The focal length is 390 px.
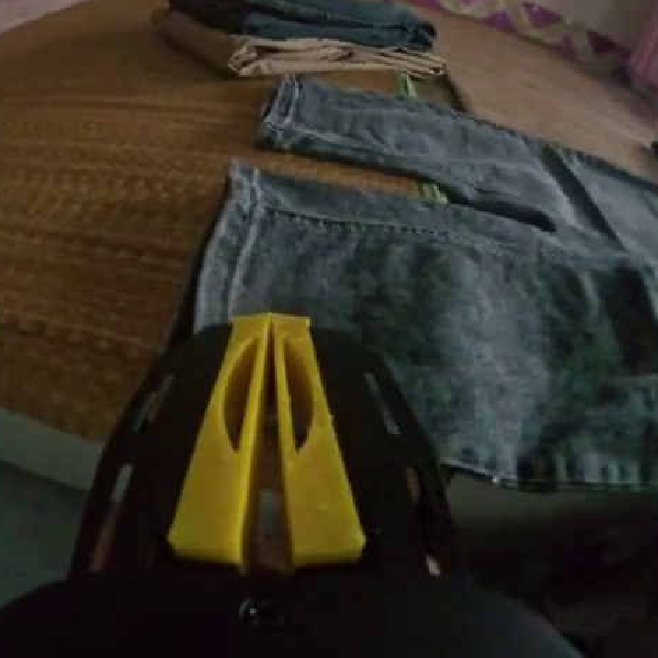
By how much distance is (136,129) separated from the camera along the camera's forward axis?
13.59 inches

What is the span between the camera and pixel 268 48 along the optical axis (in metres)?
0.42

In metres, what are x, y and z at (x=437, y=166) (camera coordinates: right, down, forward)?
(0.117, -0.167, 0.388)

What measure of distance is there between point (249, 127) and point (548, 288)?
1.081 ft

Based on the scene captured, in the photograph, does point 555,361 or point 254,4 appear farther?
point 254,4

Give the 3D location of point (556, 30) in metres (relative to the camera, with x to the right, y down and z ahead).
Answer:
(1.219, -1.483, 1.489)

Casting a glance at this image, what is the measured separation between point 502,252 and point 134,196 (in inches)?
12.21

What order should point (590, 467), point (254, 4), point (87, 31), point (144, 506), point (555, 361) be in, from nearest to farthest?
point (144, 506) < point (590, 467) < point (555, 361) < point (254, 4) < point (87, 31)

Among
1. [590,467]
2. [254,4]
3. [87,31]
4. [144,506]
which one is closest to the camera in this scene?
[144,506]

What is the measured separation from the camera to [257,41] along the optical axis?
40.8 centimetres

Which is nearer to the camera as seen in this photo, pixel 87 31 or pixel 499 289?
pixel 499 289

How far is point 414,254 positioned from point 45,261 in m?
0.27

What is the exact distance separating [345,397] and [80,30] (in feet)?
3.13

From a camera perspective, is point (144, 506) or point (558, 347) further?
point (558, 347)

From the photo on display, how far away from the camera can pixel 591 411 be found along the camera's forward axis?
0.26 m

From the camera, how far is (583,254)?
0.35 metres

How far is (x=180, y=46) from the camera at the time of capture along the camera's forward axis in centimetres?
51.0

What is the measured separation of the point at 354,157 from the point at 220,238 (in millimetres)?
195

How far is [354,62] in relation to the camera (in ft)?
1.62

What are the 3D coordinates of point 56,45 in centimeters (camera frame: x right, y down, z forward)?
(-49.9, -53.7, 50.8)

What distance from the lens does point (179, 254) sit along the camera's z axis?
0.25 meters

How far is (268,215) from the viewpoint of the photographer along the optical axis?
25.9 centimetres
